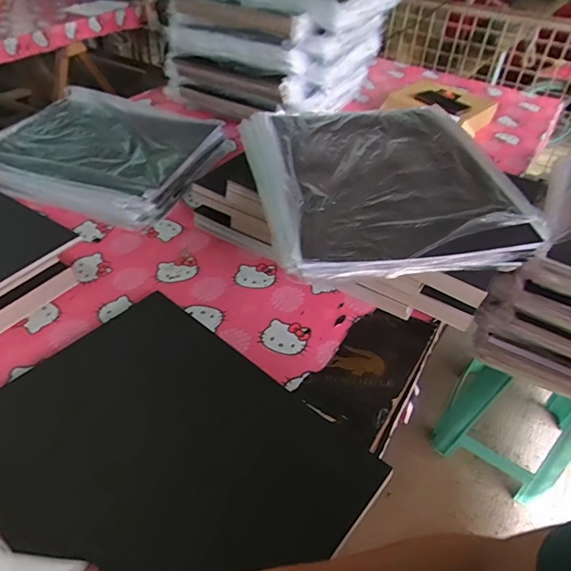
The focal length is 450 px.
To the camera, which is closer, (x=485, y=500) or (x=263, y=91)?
(x=263, y=91)

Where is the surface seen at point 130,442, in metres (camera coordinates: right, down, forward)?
(-0.200, 0.203, 0.577)

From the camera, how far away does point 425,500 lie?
57.69 inches

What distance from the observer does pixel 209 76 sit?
136.9 centimetres

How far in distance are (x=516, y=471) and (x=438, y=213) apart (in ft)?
3.78

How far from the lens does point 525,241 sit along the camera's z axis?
2.340 ft

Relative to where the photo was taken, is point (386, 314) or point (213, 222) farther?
point (213, 222)

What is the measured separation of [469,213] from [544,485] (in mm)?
1175

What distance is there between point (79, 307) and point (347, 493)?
56.8 centimetres

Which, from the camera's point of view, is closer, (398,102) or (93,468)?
(93,468)

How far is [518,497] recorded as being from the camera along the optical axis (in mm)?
1528

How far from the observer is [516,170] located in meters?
1.34

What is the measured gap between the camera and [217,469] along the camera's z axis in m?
0.59

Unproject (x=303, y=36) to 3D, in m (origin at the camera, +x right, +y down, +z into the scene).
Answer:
(0.046, -0.648, 1.166)

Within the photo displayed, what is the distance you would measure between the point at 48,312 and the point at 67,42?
2.19 meters

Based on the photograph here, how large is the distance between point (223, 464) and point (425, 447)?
46.81 inches

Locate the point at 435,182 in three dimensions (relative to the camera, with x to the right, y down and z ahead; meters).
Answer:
(0.280, -0.194, 0.838)

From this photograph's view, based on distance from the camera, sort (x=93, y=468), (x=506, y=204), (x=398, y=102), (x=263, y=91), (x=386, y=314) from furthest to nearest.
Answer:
(x=398, y=102), (x=263, y=91), (x=386, y=314), (x=506, y=204), (x=93, y=468)

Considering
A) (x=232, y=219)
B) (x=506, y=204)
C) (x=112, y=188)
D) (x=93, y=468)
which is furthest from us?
(x=112, y=188)

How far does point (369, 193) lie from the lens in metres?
0.82

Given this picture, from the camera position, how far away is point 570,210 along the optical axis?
1252 millimetres

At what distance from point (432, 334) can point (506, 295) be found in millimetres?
402

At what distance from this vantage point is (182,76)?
55.81 inches
